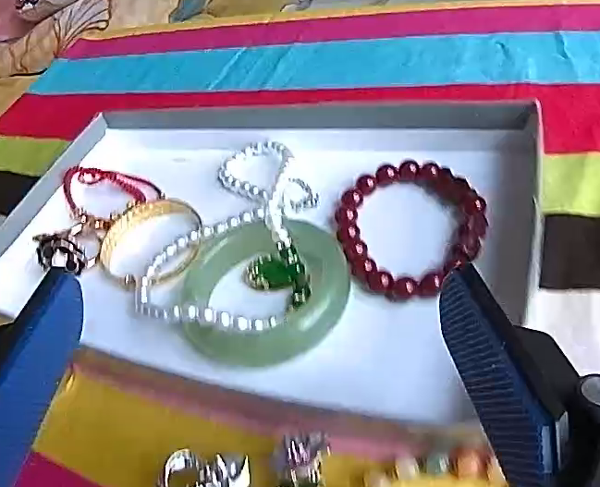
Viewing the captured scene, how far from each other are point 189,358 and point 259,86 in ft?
0.752

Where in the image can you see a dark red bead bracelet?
(411,228)

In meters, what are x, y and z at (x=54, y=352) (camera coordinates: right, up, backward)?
(-0.045, -0.022, -0.098)

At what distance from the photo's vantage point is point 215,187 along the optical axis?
33.5 cm

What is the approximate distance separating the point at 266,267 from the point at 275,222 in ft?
0.076

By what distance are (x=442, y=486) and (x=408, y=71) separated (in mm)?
274

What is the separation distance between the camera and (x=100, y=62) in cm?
53.3

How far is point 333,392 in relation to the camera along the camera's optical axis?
0.225 m

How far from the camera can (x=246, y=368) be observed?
0.241 meters

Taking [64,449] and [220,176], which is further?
[220,176]

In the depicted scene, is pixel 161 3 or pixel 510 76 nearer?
pixel 510 76

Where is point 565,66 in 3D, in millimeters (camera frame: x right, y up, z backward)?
(171, 105, -322)

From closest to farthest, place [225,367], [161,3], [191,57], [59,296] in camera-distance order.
[59,296] → [225,367] → [191,57] → [161,3]

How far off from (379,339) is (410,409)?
36mm

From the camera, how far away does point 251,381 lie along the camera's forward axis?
237 mm

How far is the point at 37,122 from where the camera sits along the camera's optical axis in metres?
0.479

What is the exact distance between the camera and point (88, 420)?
9.65 inches

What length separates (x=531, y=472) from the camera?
0.249ft
